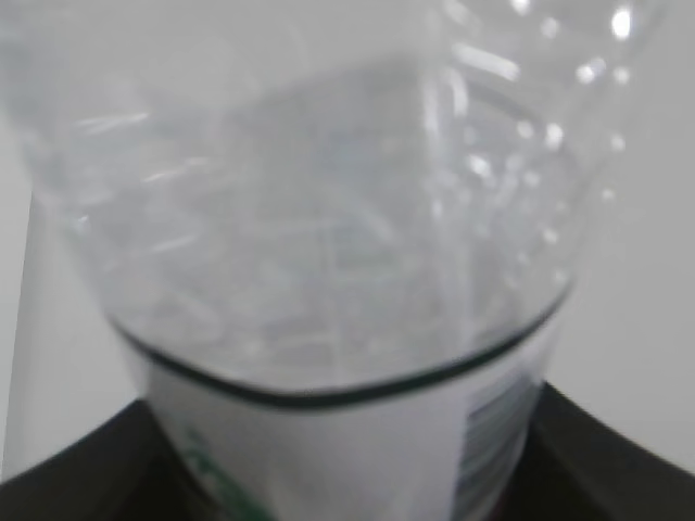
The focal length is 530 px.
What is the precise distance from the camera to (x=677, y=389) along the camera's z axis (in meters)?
0.281

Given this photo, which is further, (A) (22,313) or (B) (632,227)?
(A) (22,313)

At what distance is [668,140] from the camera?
319 mm

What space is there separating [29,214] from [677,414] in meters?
0.503

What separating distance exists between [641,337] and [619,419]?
0.151 ft

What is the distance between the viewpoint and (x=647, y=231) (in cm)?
30.9

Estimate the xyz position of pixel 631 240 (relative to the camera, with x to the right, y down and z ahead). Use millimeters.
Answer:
(162, 0, 310)

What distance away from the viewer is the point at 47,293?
1.486ft

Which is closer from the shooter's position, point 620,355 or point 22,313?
point 620,355

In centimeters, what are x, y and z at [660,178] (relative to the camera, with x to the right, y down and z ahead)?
(18.2, -3.7, 31.5)

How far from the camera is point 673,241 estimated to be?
303 millimetres

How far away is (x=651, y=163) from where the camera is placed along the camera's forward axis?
319 millimetres

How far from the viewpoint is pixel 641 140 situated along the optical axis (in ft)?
1.065

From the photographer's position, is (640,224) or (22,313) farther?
(22,313)

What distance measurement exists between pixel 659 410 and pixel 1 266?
50.0 centimetres

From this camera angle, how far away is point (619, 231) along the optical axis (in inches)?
12.34
